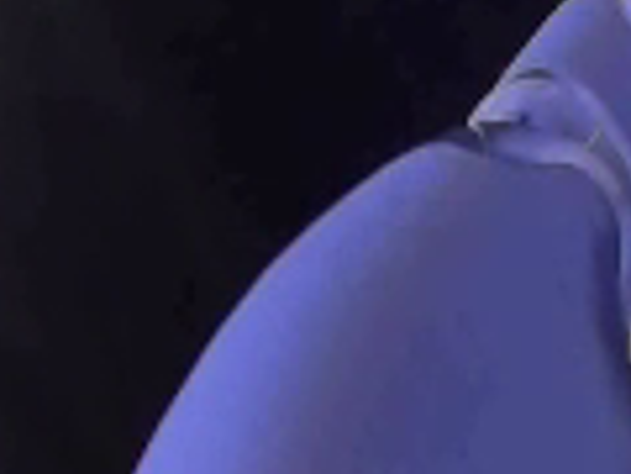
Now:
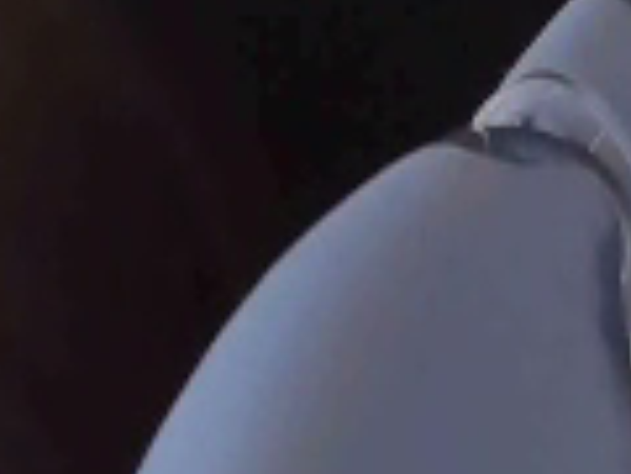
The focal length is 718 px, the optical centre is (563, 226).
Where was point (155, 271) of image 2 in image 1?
[139, 280]
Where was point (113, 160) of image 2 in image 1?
[101, 166]
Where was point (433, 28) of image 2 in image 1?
[424, 63]
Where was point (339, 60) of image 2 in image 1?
[329, 86]
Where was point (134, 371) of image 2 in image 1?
[115, 378]
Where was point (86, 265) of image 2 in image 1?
[71, 269]
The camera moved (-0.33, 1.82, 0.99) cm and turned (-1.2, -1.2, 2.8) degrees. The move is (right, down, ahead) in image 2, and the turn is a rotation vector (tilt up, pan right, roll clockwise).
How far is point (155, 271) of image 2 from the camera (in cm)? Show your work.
Same point in image 1: (139, 280)
Lens distortion: too large to triangulate
Estimated depth ≈ 79.2 cm
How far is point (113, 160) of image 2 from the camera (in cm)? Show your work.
Same point in image 1: (101, 166)
Lens distortion: too large to triangulate
Estimated depth ≈ 84.1 cm
